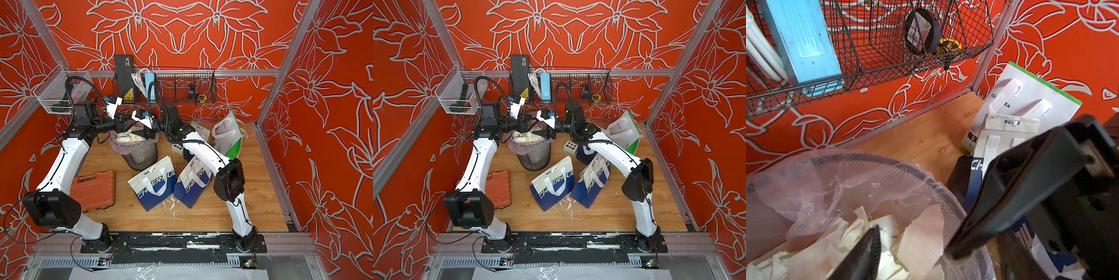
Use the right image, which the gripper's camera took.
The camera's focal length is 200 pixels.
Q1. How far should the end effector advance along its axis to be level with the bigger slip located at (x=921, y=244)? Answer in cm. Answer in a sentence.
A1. The gripper's remaining advance to be level with the bigger slip located at (x=921, y=244) is 7.0 cm.

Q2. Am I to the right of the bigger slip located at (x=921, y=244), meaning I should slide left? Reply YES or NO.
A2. YES.

